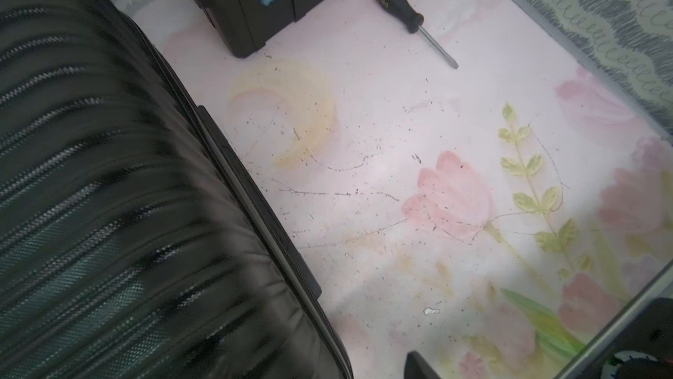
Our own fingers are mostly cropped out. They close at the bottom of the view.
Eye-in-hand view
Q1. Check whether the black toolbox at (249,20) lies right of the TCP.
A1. No

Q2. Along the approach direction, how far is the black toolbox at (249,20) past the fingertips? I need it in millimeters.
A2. 316

